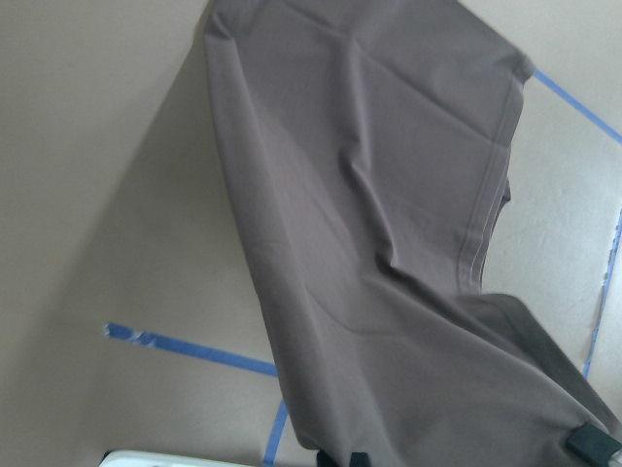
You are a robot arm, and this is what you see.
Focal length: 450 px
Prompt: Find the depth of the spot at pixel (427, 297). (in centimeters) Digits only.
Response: 43.6

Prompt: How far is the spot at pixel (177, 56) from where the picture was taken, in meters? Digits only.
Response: 0.352

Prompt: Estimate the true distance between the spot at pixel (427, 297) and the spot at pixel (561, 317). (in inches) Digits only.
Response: 9.0

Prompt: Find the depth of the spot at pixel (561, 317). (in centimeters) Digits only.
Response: 55.1

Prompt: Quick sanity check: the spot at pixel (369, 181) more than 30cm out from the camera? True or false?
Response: True.

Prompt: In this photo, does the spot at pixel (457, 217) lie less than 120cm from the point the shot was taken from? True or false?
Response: True.

